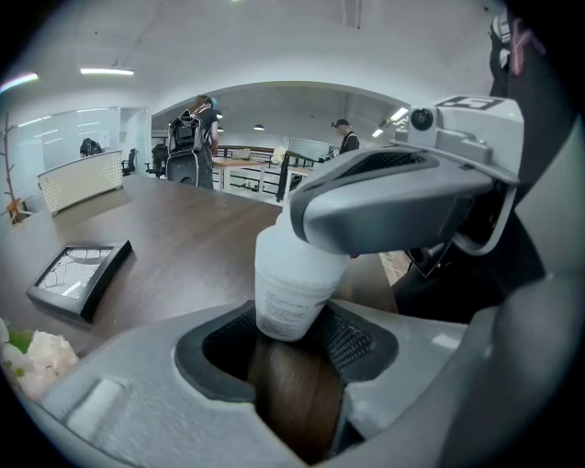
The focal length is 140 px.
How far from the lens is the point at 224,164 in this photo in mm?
1380

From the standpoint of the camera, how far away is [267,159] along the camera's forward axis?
2.233m

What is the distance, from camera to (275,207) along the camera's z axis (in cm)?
33.0

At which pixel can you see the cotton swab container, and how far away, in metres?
[298,279], 0.069 metres

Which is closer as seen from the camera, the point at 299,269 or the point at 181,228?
the point at 299,269

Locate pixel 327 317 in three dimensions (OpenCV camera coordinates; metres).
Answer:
(0.026, 0.062, 0.093)

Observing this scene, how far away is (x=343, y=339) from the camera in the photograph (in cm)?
7.3

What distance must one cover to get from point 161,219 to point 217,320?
24.4 centimetres

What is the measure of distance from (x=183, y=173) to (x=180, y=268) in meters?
1.326

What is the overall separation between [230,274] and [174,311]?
6.5 centimetres

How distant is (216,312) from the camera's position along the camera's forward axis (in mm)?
77

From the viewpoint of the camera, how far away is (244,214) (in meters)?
0.267

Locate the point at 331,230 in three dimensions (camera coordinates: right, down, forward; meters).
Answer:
(0.012, -0.001, 0.044)

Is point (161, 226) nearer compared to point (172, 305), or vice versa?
point (172, 305)

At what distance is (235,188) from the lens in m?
2.814

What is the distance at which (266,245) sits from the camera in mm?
76

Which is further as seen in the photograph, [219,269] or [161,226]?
[161,226]

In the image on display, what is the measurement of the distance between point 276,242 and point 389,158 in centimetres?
9.0
